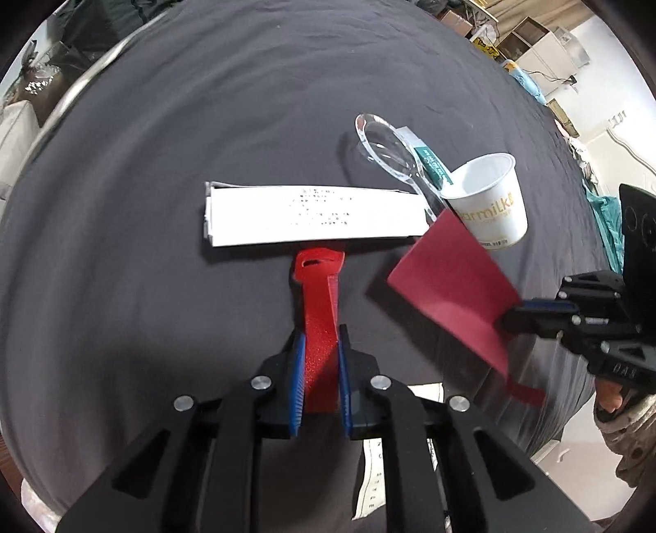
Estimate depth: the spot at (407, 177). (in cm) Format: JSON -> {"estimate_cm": 14.4}
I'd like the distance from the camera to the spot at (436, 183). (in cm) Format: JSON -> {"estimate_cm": 17.3}
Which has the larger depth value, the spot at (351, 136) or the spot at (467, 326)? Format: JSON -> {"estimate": "spot at (351, 136)"}
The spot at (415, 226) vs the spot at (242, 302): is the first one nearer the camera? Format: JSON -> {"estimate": false}
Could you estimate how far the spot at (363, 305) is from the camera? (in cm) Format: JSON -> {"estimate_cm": 13.4}
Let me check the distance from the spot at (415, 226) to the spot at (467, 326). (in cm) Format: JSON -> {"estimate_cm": 6.5}
